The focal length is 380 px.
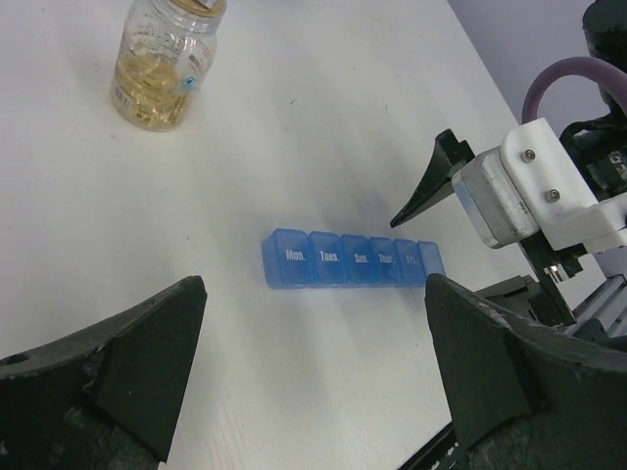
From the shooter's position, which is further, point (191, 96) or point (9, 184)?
point (191, 96)

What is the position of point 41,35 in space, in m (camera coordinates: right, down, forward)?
(-0.178, -0.127, 0.242)

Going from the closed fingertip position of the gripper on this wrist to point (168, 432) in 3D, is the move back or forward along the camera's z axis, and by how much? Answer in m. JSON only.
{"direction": "back", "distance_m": 0.036}

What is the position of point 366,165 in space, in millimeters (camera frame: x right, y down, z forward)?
(47, -67, 376)

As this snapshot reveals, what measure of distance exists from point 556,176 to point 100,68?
0.282 m

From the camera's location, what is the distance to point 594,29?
177 millimetres

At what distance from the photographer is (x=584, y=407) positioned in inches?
2.38

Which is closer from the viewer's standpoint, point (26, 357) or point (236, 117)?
point (26, 357)

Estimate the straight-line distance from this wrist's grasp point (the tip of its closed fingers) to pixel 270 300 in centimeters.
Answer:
11.5

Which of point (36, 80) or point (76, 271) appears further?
point (36, 80)

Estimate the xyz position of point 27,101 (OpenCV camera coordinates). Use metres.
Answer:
(-0.171, -0.078, 0.221)

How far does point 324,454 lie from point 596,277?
0.564 meters

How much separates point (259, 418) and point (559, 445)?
7.31 inches

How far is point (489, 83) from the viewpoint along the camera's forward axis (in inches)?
26.38

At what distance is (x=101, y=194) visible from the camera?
0.223 m

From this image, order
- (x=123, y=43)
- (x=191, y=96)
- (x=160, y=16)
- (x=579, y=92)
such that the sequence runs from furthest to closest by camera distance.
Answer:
(x=579, y=92)
(x=191, y=96)
(x=123, y=43)
(x=160, y=16)

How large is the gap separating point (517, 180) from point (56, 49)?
0.285 meters

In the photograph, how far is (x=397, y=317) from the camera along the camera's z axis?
316mm

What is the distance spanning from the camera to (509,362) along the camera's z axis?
8.3 cm

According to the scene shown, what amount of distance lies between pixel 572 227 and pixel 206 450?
210 mm

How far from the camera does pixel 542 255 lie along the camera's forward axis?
0.663 feet

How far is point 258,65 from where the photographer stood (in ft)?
1.139

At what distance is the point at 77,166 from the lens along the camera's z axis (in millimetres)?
222

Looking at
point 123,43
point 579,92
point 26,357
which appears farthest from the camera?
point 579,92

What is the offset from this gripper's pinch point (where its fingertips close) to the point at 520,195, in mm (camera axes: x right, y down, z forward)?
(92, -37, 20)

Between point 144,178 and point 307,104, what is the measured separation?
0.591 ft

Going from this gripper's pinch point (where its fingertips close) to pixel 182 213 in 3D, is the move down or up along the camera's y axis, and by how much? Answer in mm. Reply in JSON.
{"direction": "up", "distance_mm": 32}
